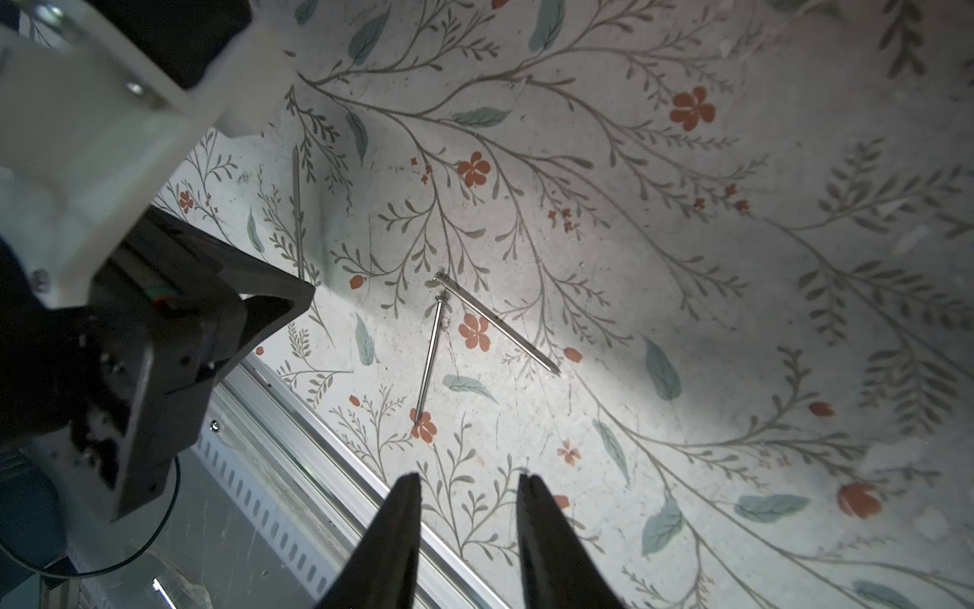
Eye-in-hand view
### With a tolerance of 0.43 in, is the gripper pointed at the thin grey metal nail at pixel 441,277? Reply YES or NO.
NO

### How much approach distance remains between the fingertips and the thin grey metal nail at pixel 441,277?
For the fingertips to be even with the thin grey metal nail at pixel 441,277, the arm must advance 9.9 cm.

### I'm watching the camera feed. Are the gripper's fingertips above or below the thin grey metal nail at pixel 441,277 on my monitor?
The gripper's fingertips appear below the thin grey metal nail at pixel 441,277 in the shot.

